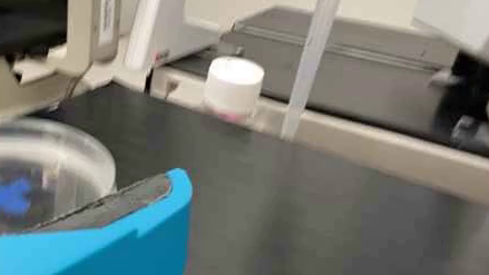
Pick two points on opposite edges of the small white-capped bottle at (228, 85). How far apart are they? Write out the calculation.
True size ≈ 3.9 cm
Opposite edges: (206, 78), (259, 95)
Size in pixels = √((259 − 206)² + (95 − 78)²) = 56 px
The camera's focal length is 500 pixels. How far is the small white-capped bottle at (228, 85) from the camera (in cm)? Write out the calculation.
Distance = focal length × true size / size in pixels = 500 × 3.9 / 56 = 34.8 cm
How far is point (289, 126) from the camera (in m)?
0.36
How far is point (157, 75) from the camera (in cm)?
42.3
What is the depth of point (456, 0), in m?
0.49
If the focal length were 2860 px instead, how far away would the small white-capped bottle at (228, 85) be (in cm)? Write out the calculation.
Distance = focal length × true size / size in pixels = 2860 × 3.9 / 56 = 199.2 cm
